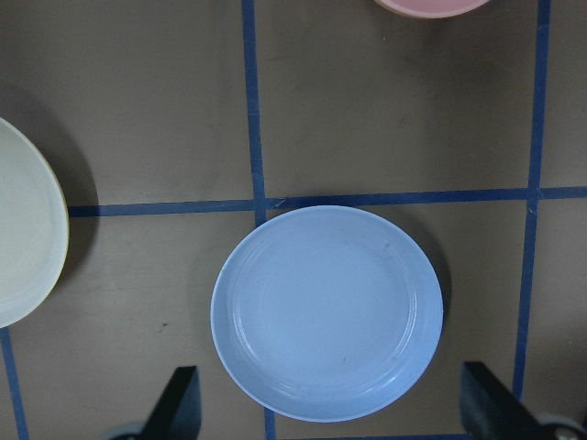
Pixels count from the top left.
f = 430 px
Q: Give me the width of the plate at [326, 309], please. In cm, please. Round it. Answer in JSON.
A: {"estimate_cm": 20}
